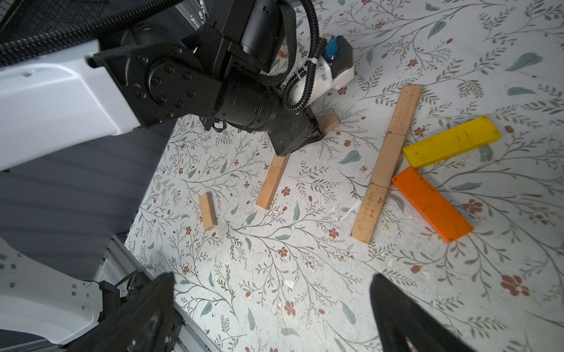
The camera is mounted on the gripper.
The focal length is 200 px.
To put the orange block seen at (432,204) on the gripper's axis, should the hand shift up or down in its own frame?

down

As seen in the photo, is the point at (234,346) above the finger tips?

no

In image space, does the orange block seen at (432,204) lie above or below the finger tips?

above

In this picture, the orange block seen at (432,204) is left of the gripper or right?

right

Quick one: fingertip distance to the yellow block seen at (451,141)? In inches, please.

~11 inches

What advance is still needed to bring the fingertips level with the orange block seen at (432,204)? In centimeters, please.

~14 centimeters

